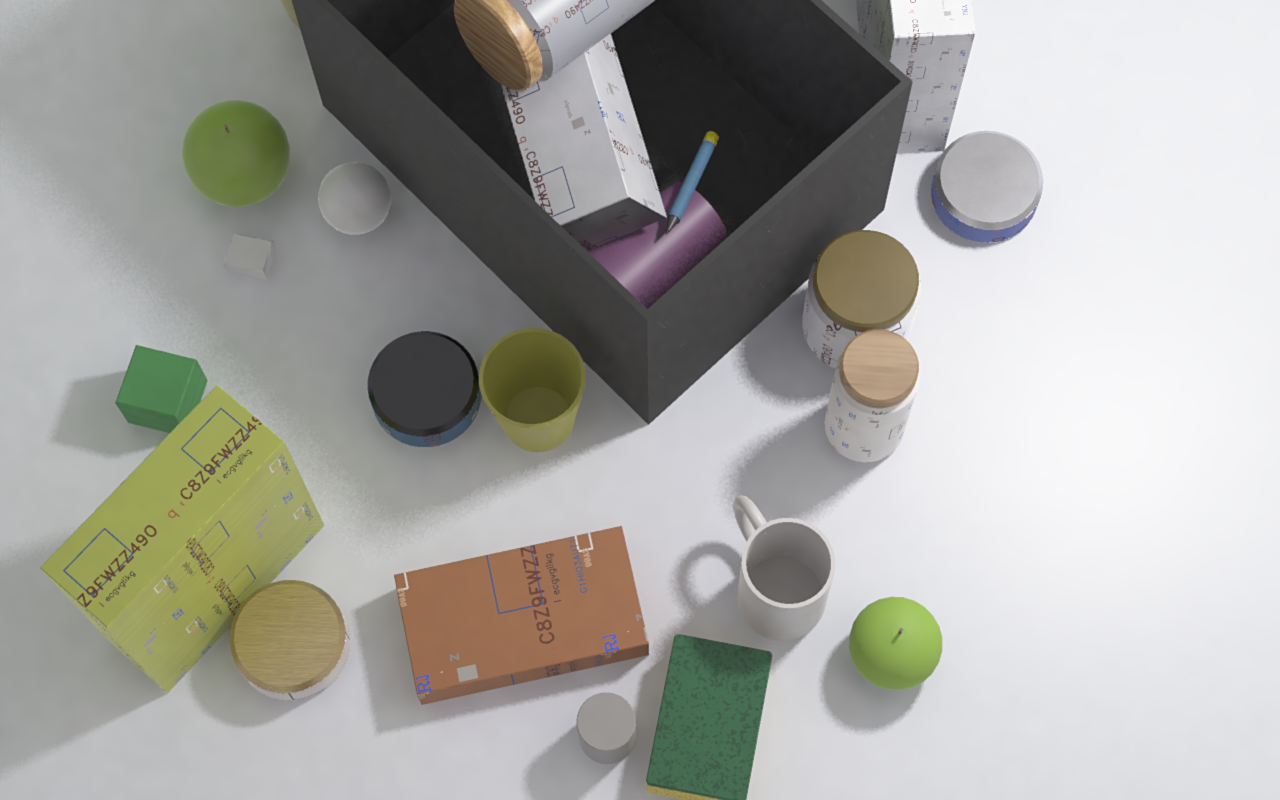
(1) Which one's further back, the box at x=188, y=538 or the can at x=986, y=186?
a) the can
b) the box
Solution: a) the can
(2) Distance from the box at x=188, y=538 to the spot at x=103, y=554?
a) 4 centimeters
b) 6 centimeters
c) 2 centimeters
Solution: b) 6 centimeters
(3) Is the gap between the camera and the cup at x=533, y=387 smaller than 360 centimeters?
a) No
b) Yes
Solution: b) Yes
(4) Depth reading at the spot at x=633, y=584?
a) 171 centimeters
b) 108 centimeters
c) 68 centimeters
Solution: a) 171 centimeters
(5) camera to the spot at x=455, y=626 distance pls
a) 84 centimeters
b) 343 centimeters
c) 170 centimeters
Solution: c) 170 centimeters
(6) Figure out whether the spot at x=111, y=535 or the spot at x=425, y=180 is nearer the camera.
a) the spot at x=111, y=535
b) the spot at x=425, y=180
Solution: a) the spot at x=111, y=535
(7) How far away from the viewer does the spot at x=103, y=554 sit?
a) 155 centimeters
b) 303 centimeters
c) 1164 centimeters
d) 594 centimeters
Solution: a) 155 centimeters
